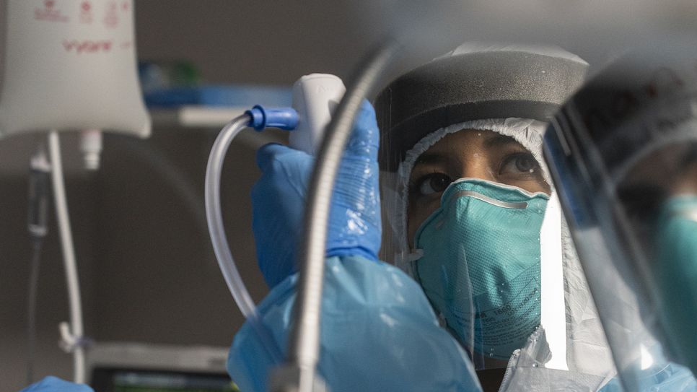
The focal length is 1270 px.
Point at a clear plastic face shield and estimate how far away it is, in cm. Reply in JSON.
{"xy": [492, 232], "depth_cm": 101.1}
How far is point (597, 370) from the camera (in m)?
1.042
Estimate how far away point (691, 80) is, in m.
0.667
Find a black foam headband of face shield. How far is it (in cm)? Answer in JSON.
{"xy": [471, 95], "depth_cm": 105.9}
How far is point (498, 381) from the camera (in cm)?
106.6
